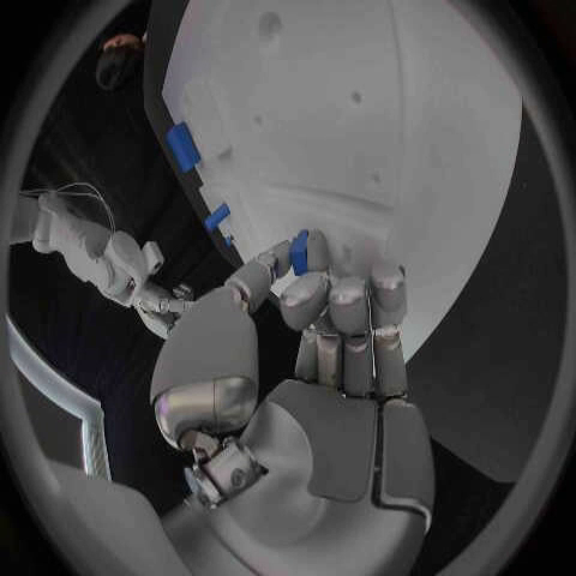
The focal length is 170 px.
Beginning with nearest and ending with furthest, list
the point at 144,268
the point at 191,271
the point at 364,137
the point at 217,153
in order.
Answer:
1. the point at 364,137
2. the point at 217,153
3. the point at 144,268
4. the point at 191,271

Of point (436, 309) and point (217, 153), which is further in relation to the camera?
point (217, 153)

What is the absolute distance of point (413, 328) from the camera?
0.116 m

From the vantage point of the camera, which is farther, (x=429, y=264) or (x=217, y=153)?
(x=217, y=153)

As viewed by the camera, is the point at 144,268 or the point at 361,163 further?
the point at 144,268

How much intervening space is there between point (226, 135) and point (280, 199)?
0.264 feet

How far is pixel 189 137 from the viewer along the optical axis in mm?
169

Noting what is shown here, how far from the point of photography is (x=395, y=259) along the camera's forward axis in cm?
9.6

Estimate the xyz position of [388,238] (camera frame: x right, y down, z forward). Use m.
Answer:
(0.058, -0.024, 0.088)

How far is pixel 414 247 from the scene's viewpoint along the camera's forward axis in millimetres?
81

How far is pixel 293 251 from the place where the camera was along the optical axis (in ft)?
0.385

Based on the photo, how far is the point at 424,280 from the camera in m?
0.087

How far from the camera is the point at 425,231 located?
0.071 metres

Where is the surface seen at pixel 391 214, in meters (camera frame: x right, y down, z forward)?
(0.057, -0.034, 0.081)

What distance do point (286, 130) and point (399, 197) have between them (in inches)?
2.94

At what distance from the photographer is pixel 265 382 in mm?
747

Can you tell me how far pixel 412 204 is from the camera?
6.9 centimetres

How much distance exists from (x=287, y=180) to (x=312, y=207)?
0.025 metres

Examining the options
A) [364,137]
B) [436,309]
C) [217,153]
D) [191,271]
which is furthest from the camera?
[191,271]

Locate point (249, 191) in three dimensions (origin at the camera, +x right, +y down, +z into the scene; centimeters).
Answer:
(-4.7, -8.4, 16.4)

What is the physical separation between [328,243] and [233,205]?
0.453 ft

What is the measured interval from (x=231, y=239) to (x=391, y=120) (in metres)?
0.275

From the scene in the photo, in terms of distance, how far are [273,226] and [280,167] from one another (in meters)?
0.065
